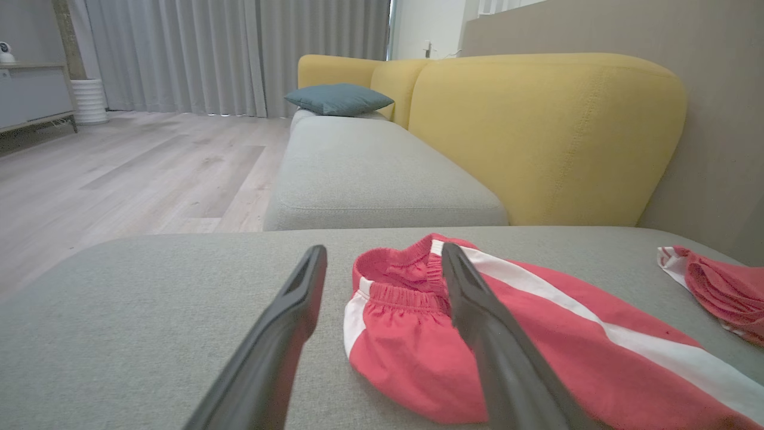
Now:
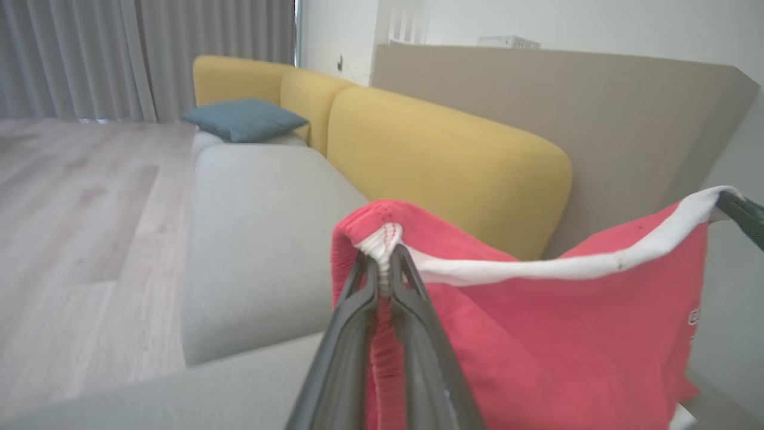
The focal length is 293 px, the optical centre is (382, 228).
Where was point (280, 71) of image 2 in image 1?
[372, 65]
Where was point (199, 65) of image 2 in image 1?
[303, 63]
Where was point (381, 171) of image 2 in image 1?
[459, 126]
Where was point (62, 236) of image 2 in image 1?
[186, 186]
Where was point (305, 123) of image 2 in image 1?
[390, 103]
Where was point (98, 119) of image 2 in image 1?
[222, 114]
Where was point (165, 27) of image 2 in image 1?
[279, 35]
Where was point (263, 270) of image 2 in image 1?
[335, 181]
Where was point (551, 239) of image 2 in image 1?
[659, 189]
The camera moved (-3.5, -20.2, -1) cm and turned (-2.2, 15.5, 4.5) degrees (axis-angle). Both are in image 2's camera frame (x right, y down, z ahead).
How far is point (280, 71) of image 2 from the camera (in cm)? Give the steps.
In image 1: (372, 65)
Lens distortion: small
Corrected for the turn = (372, 65) rotated by (2.2, -15.5, -4.5) degrees = (274, 45)
Disparity in y = 45 - 71 = -26 px
Pixels from centre = 45 - 228 = -183 px
Depth = (focal length * move down - pixels from centre * move ahead) / disparity = (293 * (-20.2) - (-183) * (-1)) / (-26) = (-5918.6 - 183) / (-26) = -6101.6 / (-26) = 234.7 cm
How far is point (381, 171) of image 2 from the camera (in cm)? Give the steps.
In image 1: (459, 126)
Lens distortion: small
Corrected for the turn = (459, 126) rotated by (2.2, -15.5, -4.5) degrees = (370, 114)
Disparity in y = 114 - 171 = -57 px
Pixels from centre = 114 - 228 = -114 px
Depth = (focal length * move down - pixels from centre * move ahead) / disparity = (293 * (-20.2) - (-114) * (-1)) / (-57) = (-5918.6 - 114) / (-57) = -6032.6 / (-57) = 105.8 cm
